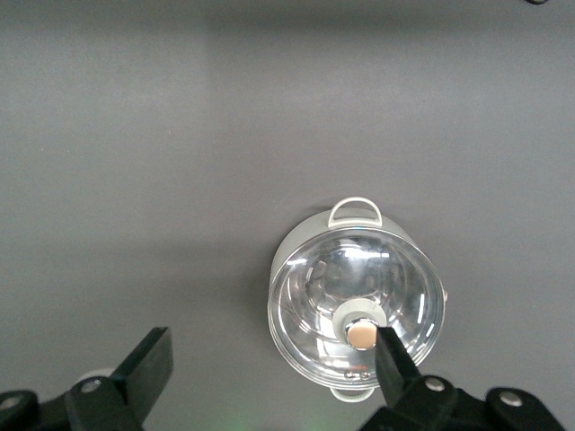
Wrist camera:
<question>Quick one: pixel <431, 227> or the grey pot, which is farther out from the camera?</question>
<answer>pixel <431, 227></answer>
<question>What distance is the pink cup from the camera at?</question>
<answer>I can't find the pink cup in this picture.</answer>
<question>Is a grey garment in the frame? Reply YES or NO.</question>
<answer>NO</answer>
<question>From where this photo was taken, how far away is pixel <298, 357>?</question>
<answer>about 482 millimetres</answer>
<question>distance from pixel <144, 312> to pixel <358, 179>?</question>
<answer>about 442 millimetres</answer>
